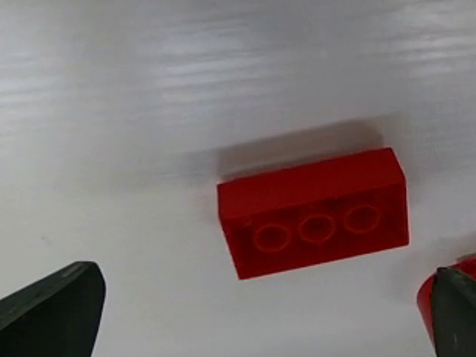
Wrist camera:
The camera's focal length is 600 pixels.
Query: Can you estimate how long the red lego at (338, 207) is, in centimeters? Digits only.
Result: 6.3
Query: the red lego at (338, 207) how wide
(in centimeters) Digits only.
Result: 3.6
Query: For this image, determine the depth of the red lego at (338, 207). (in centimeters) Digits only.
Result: 20.5
